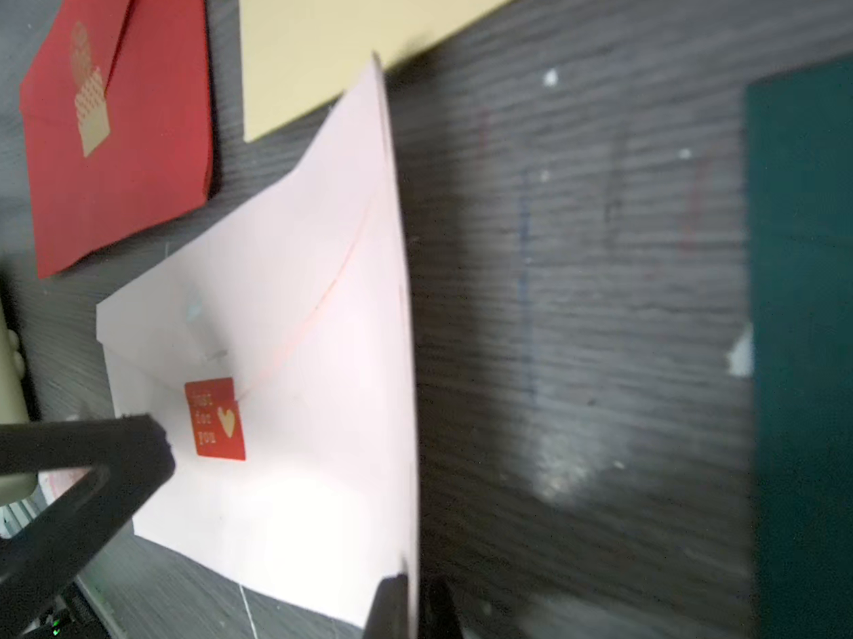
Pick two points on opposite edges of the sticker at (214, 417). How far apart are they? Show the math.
True size: about 2.5 cm
Opposite edges: (208, 380), (222, 458)
Size in pixels = sqrt((222 - 208)^2 + (458 - 380)^2) = 79 px
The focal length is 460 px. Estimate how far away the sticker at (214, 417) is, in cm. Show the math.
Distance = focal length * true size / size in pixels = 460 * 2.5 / 79 = 14.6 cm
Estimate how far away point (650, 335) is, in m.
0.066
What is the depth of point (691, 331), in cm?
6.2
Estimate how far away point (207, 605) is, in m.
0.183
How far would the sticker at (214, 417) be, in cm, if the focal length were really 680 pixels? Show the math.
Distance = focal length * true size / size in pixels = 680 * 2.5 / 79 = 21.5 cm
